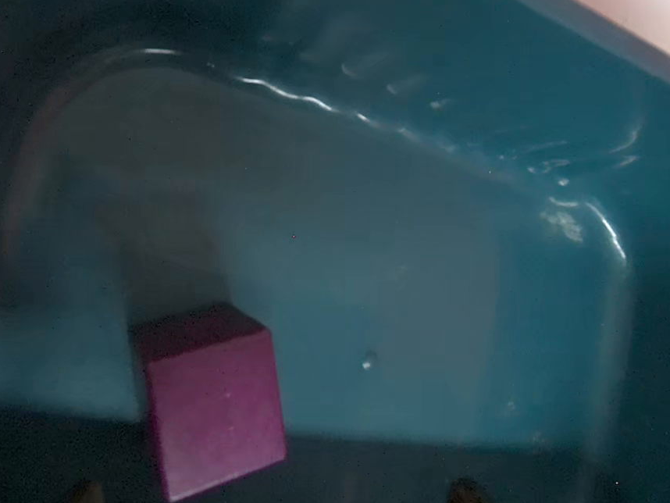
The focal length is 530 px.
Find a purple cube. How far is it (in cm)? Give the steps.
Location: (204, 351)
Edge pixels: (151, 412), (278, 386)
Apparent size = √((278 − 151)² + (412 − 386)²) = 130 px
Physical size ≈ 2.8 cm
Depth = focal length × physical size ÷ apparent size = 530 × 2.8 ÷ 130 = 11.4 cm
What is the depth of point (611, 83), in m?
0.115
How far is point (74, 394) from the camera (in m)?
0.128
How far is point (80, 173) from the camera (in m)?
0.125
